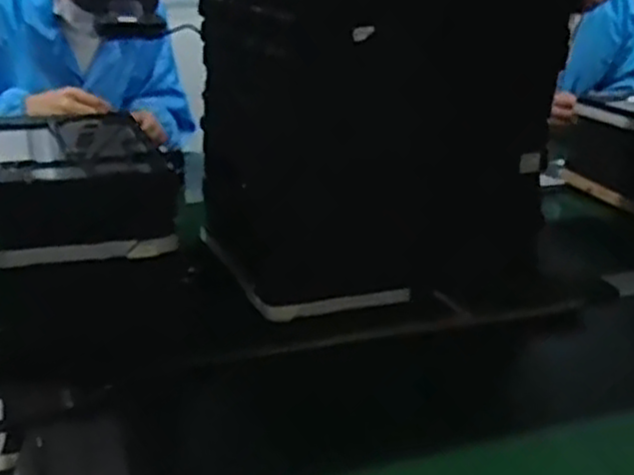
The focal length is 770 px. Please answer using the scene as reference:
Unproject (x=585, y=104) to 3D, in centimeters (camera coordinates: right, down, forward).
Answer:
(39.6, -19.7, 115.0)

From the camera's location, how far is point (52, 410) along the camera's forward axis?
1.870 ft

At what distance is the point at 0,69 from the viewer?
1.320 meters

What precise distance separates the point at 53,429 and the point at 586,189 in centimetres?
87.4

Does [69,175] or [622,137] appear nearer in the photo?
[69,175]

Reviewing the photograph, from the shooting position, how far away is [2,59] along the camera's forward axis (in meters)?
1.314

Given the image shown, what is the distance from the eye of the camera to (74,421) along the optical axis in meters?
0.558

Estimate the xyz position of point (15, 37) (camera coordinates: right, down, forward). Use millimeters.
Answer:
(-518, -344, 1305)

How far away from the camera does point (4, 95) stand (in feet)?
4.190

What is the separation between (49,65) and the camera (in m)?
1.346

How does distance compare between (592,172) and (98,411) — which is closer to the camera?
(98,411)

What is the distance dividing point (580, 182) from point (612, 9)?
726 mm

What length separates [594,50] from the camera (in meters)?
1.719

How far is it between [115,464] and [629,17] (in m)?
1.589

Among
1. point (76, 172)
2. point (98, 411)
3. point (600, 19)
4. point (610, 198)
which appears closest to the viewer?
point (98, 411)

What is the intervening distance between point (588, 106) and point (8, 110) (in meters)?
0.921

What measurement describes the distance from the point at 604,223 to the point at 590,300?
0.310 m

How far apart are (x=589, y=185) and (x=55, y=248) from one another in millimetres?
815

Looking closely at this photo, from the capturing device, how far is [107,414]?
571 mm

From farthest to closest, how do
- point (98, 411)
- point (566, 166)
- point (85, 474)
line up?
point (566, 166) > point (98, 411) > point (85, 474)

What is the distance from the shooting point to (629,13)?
5.667 ft

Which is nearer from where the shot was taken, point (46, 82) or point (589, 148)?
point (589, 148)

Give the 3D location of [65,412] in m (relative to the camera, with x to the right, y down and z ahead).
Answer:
(-0.188, 0.131, 0.568)
